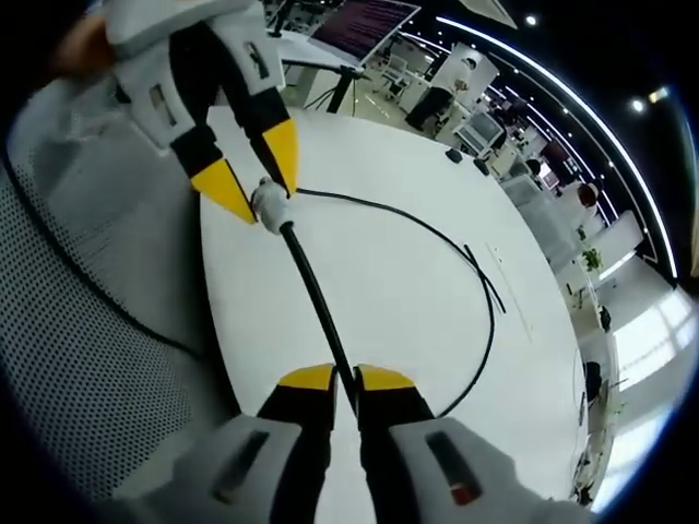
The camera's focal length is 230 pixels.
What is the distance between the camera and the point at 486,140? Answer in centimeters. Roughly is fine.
210

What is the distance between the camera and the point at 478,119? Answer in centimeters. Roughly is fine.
207

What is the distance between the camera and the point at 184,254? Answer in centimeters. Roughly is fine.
20

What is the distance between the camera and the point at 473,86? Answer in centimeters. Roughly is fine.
369

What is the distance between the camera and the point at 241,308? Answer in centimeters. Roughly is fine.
21

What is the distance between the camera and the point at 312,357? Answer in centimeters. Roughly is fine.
22

